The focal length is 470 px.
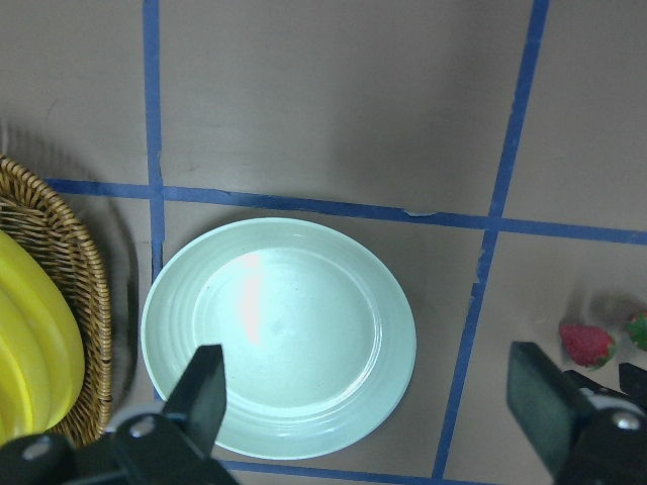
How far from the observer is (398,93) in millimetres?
306

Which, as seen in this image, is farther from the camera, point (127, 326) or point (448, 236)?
point (127, 326)

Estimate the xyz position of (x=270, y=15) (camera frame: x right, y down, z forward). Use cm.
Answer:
(-3.8, -14.0, 29.2)

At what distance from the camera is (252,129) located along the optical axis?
314 mm

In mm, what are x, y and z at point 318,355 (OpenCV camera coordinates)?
(-9, 87, 363)

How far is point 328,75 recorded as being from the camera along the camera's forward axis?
0.994 ft

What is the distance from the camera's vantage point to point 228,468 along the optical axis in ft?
1.340

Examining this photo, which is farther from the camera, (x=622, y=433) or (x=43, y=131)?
(x=43, y=131)

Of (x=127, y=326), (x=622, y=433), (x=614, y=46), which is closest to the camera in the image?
(x=622, y=433)

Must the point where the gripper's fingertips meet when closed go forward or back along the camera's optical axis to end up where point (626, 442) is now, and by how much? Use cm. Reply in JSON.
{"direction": "back", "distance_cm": 6.7}

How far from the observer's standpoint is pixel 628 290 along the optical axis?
348mm

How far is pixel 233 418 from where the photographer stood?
0.375m

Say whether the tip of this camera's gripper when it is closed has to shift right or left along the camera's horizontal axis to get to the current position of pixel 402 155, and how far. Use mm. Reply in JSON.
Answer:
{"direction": "right", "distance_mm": 37}

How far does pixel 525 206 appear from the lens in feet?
1.078

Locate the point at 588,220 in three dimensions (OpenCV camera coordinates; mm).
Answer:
(181, -14, 331)

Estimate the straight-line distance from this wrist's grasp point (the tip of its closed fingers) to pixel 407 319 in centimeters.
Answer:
18.1

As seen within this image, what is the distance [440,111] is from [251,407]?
265mm

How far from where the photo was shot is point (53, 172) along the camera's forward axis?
1.069 feet

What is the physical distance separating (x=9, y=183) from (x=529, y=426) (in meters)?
0.329

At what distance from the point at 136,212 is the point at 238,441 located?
0.192 metres

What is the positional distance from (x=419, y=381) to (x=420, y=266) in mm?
99

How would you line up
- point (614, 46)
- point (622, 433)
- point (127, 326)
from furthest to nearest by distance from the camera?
point (127, 326) > point (614, 46) > point (622, 433)

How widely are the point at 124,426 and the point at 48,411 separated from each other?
0.900ft

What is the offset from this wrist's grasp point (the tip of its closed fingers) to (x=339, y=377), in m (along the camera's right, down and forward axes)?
(-0.005, 0.067, 0.209)

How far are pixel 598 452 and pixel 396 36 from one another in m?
0.266

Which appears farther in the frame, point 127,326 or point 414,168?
point 127,326

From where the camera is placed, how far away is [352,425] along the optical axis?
366 millimetres
